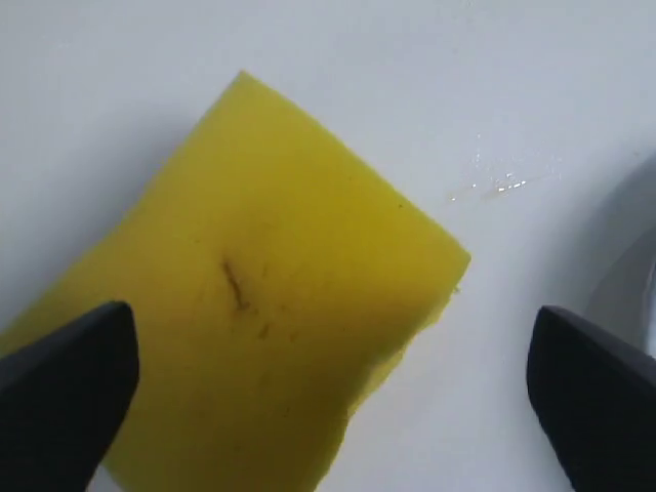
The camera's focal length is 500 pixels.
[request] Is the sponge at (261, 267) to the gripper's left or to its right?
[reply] left
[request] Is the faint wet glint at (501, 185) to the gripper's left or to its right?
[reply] right
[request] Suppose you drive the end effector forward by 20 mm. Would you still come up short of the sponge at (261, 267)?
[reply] yes
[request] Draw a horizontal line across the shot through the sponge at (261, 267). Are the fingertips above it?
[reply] no
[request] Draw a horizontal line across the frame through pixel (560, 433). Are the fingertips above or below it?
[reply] above
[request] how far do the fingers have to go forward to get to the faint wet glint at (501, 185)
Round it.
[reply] 12 cm
